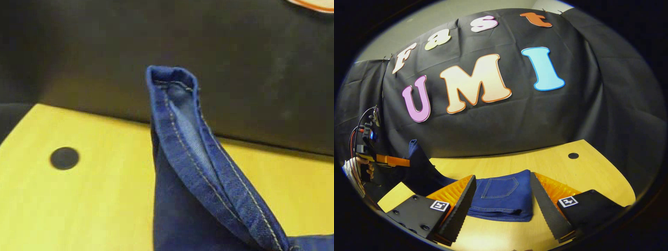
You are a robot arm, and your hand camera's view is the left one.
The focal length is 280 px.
**Depth estimate for the surface at (101, 150), please.**
About 19.4 inches.

**Estimate how far from the lens the surface at (289, 157) is.**
I'd estimate 21.1 inches.

**Which is at a greater distance from the camera, the surface at (107, 39) or the surface at (239, 160)?**
Looks like the surface at (239, 160).

**closer one? the surface at (81, 28) / the surface at (323, 147)**
The surface at (81, 28) is in front.

**Out of the black cloth wall near (264, 46) and the surface at (108, 85), which is closer in?**
It looks like the black cloth wall near (264, 46) is nearer.

